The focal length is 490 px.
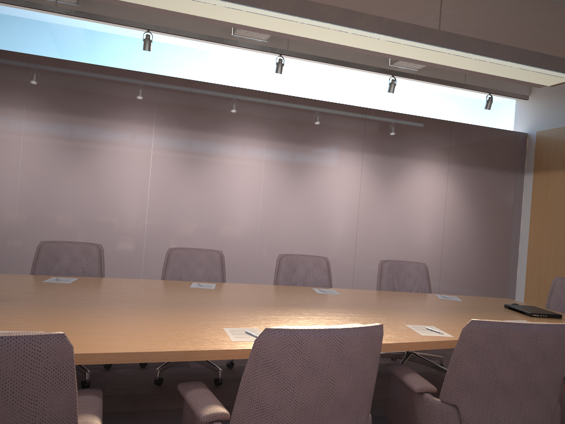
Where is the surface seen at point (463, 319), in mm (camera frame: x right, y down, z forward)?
(1088, 646, 2947)

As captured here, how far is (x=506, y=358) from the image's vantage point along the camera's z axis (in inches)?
73.8

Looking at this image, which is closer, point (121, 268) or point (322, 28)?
point (322, 28)

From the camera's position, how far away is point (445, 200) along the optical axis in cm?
797

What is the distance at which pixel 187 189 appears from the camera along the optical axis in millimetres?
6680

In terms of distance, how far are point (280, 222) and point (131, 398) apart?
13.5 ft

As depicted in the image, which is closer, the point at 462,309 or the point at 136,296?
the point at 136,296

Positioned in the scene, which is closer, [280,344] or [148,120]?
[280,344]

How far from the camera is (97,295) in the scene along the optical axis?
2.81 metres

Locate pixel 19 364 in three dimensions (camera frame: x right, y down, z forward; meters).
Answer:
(-0.64, 0.37, 1.19)

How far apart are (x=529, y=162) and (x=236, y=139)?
5.10 m

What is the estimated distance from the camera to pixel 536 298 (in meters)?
8.00

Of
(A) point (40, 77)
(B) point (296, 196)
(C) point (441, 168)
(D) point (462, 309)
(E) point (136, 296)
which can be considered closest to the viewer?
(E) point (136, 296)

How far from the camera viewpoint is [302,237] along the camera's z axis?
284 inches

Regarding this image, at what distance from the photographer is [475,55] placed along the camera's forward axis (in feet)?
10.4

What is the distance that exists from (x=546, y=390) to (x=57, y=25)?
6.81 m

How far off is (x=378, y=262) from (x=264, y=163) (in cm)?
236

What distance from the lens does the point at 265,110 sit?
23.0ft

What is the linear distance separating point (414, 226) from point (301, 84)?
9.32 feet

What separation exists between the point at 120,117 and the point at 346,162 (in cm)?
329

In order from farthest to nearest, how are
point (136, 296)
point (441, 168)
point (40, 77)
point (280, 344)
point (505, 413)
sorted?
point (441, 168)
point (40, 77)
point (136, 296)
point (505, 413)
point (280, 344)

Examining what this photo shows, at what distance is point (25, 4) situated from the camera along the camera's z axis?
16.0ft

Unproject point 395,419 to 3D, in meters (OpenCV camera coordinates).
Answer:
(0.53, 0.97, 2.28)
